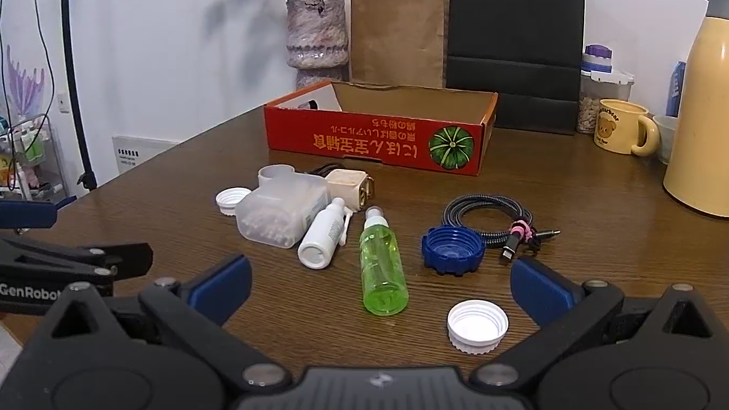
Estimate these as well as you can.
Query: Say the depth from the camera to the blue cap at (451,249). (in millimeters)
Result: That's 339 mm.
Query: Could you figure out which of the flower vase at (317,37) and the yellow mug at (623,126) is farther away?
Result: That would be the flower vase.
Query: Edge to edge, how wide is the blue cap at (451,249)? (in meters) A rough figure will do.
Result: Looks like 0.05 m.
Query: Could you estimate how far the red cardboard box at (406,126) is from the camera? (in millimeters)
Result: Depth: 525 mm.
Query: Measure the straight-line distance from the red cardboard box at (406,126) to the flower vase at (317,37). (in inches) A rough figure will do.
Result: About 15 in apart.
